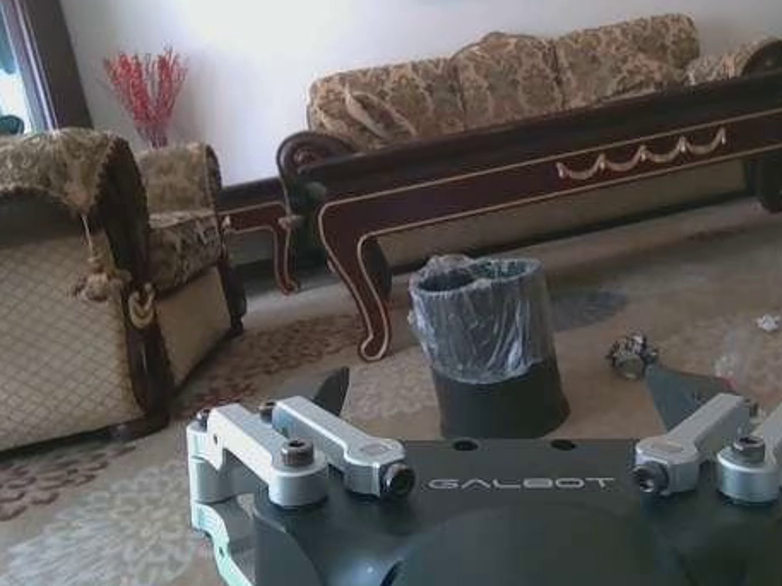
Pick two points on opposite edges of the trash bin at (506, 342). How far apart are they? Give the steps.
Physical size ≈ 20.2 cm
Opposite edges: (428, 357), (551, 335)
Size in pixels = √((551 − 428)² + (357 − 335)²) = 125 px
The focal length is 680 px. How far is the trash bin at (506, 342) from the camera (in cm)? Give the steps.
Distance from the camera = focal length × physical size ÷ size in pixels = 680 × 20.2 ÷ 125 = 109.9 cm
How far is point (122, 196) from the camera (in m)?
1.44
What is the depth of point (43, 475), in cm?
134.1
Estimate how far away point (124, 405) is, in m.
1.41
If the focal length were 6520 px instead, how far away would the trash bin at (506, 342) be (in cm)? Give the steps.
Distance from the camera = focal length × physical size ÷ size in pixels = 6520 × 20.2 ÷ 125 = 1053.6 cm
